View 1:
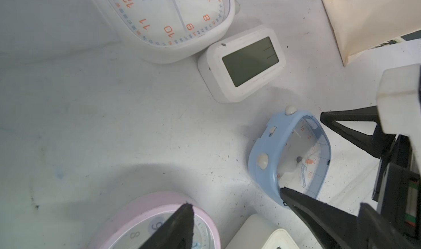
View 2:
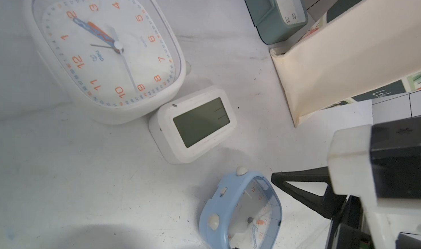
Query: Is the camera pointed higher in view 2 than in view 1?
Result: yes
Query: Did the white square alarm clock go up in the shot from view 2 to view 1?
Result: yes
